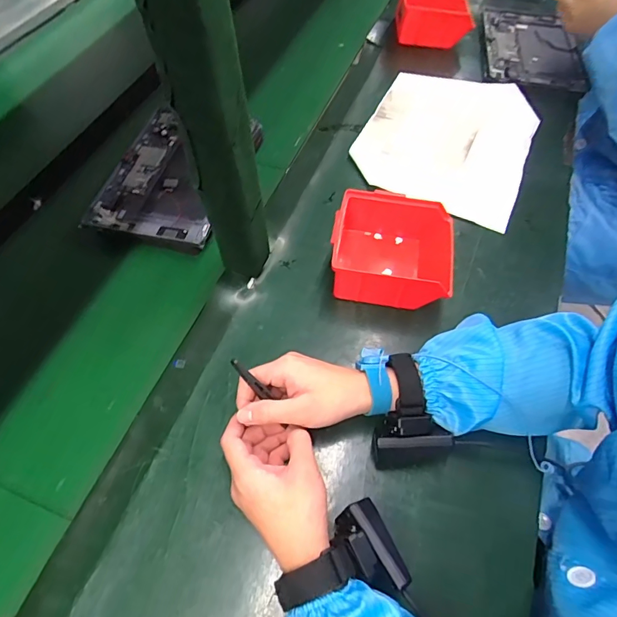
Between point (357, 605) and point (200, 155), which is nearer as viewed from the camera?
point (357, 605)

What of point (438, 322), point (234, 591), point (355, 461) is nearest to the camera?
point (234, 591)

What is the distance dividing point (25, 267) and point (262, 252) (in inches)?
20.67

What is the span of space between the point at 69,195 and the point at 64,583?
2.038ft

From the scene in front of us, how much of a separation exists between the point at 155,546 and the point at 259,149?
517 millimetres

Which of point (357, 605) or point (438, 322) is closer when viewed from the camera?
point (357, 605)

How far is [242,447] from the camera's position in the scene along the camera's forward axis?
0.367 meters

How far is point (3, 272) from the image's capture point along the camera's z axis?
0.747 metres

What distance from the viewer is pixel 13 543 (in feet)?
1.243

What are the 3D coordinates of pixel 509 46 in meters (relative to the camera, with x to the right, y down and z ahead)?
(0.396, -0.514, 0.842)

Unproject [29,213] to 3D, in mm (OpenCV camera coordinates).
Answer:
(-392, -134, 601)

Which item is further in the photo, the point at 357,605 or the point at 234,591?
the point at 234,591

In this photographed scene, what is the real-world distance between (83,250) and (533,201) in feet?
2.505

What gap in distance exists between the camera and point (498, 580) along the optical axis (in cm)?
37.0

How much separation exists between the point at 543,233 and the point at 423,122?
29.9 cm

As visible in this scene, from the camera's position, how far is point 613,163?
766 mm

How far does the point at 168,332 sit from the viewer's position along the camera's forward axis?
1.652 ft

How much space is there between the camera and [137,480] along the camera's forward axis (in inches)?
15.62

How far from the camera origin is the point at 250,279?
1.691ft

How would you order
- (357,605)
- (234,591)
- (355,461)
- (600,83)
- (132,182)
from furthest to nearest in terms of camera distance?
1. (600,83)
2. (132,182)
3. (355,461)
4. (234,591)
5. (357,605)

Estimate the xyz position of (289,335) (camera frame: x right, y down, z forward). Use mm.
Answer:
(-21, 31, 487)

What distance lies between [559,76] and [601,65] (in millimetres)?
133

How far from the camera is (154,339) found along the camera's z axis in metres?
0.504
